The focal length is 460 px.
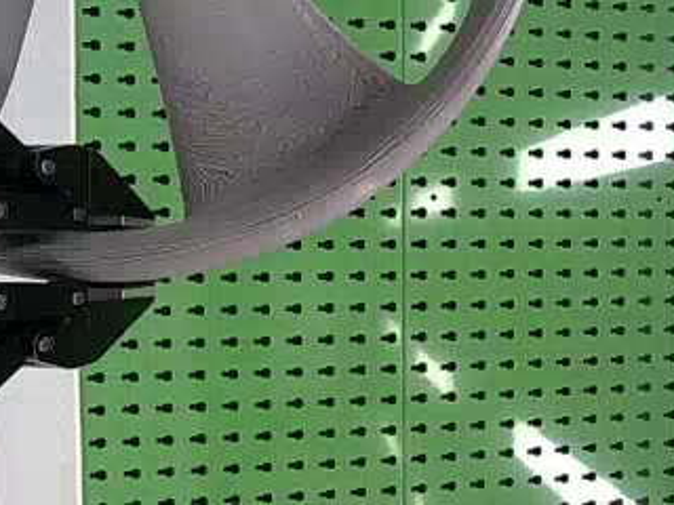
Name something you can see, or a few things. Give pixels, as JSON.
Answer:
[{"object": "wheel", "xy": [245, 226]}]

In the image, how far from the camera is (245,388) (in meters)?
0.701

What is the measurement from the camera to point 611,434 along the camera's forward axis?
76.5 cm

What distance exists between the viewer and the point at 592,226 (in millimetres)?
758

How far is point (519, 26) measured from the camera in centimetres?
74.1

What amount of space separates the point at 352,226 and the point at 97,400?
0.468 m

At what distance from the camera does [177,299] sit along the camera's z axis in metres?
0.689

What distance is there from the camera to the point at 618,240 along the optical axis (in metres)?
0.769

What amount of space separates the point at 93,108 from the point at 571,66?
0.761 m

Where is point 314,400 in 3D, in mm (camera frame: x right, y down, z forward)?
(-35, 233, 712)

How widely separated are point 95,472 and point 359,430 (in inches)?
16.02

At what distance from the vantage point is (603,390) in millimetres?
764

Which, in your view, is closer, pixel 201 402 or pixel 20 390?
pixel 20 390

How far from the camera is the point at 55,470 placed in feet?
1.992

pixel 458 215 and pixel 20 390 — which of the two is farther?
pixel 458 215

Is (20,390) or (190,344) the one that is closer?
(20,390)

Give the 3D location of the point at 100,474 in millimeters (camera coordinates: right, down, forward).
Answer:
(-361, 339, 684)

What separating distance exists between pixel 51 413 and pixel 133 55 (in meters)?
0.522
